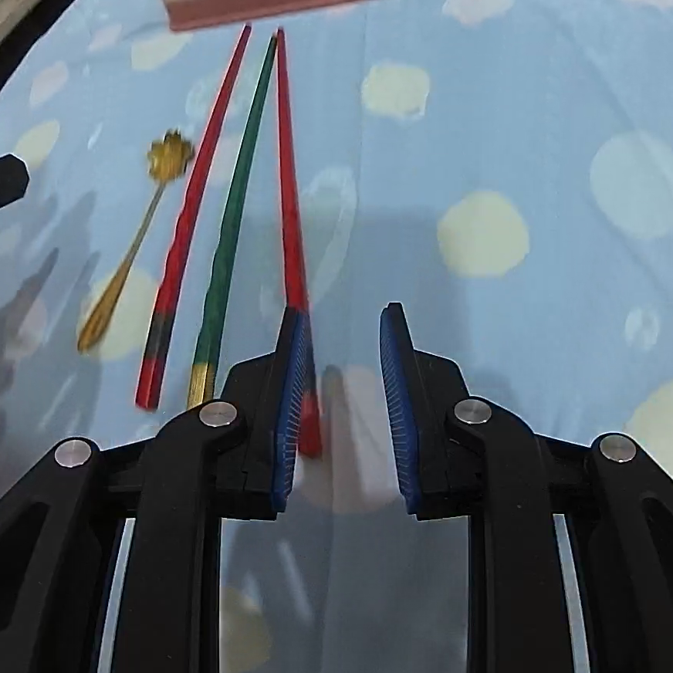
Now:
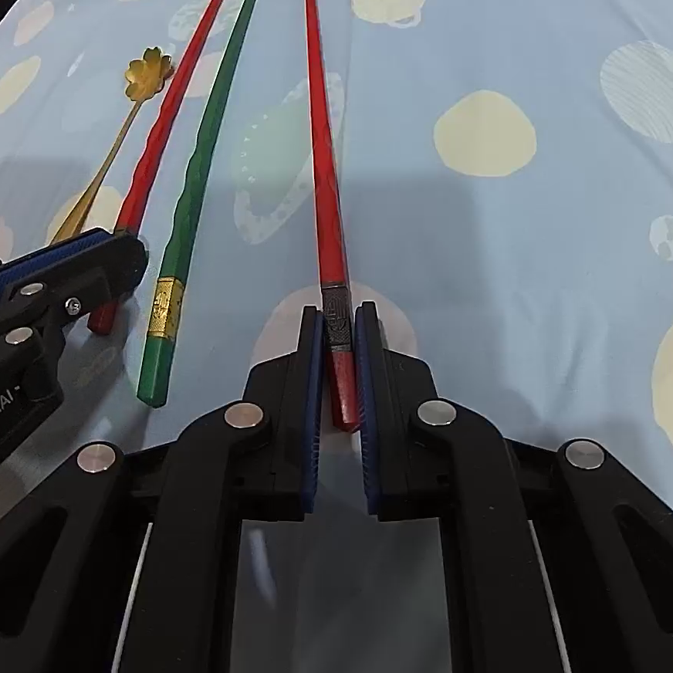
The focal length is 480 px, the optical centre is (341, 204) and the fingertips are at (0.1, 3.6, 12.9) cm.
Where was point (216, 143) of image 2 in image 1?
[238, 235]
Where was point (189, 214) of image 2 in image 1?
[217, 304]
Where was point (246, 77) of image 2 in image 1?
[262, 167]
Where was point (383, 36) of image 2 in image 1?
[391, 129]
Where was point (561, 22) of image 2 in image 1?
[556, 115]
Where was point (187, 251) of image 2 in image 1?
[217, 338]
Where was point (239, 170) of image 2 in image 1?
[262, 264]
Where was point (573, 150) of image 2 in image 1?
[561, 248]
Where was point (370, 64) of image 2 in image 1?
[379, 160]
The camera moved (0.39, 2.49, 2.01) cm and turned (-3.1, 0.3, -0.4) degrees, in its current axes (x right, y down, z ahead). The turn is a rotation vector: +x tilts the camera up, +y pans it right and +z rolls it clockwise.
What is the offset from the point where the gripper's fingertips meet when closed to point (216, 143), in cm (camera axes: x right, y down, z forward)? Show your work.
Same point in image 1: (238, 235)
Lens distortion: small
Corrected for the turn = (238, 235) rotated by (3.1, -0.3, 0.4) degrees = (235, 208)
Parallax in y = 208 - 143 = 65 px
Pixels from centre = 208 - 204 = 4 px
Depth = (focal length * move down - pixels from centre * move ahead) / parallax = (480 * 2.49 - 4 * 2.01) / 65 = (1195.2 - 8.04) / 65 = 1187.16 / 65 = 18.3 cm
Right of the camera ≈ -4.9 cm
Down from the camera ≈ -2.4 cm
From the fingertips = (right, down, depth) - fingertips = (-4.9, -2.4, 18.3) - (0.1, 3.6, 12.9) = (-5.0, -6.0, 5.4) cm
Would the fingertips close on that exact spot? no
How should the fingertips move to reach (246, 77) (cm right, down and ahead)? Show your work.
Same point in image 1: (262, 167)
Lens distortion: too large to triangulate
Depth ≈ 19.5 cm
Right of the camera ≈ -4.0 cm
Down from the camera ≈ -5.3 cm
From the fingertips = (right, down, depth) - fingertips = (-4.0, -5.3, 19.5) - (0.1, 3.6, 12.9) = (-4.1, -8.9, 6.6) cm
Would the fingertips close on that exact spot? no
